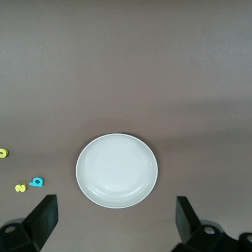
The arm's lateral step to align the jaws with the beige plate located at (117, 170) is 23 millimeters to the left.
The along-axis distance from the fingertips to the beige plate located at (117, 170) works out to 343 millimeters.
